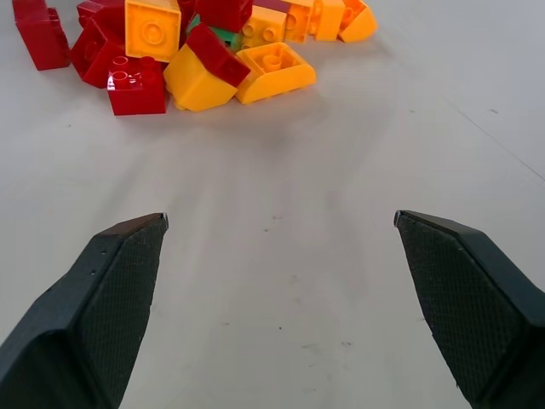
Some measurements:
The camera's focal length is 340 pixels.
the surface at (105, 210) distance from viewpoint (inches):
6.5
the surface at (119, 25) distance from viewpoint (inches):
8.2
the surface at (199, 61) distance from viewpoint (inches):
7.6
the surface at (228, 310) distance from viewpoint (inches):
5.8
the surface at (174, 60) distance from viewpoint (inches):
8.0
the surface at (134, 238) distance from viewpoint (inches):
3.1
